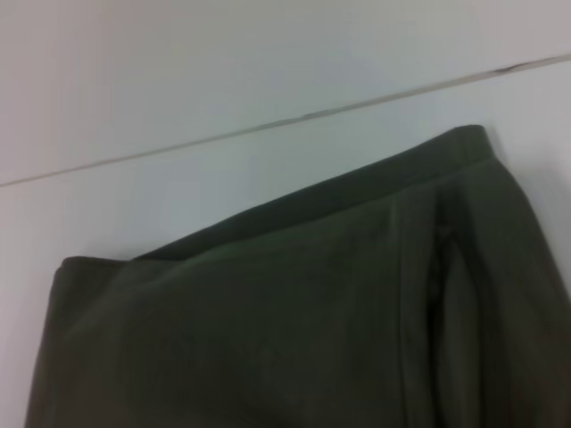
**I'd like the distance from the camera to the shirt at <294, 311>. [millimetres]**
252 millimetres

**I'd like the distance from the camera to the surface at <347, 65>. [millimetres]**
327 millimetres

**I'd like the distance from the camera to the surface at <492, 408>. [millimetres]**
200 millimetres

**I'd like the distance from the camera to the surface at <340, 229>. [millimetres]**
260 millimetres

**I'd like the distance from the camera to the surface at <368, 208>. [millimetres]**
259 millimetres

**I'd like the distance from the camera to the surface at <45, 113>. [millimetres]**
483 millimetres

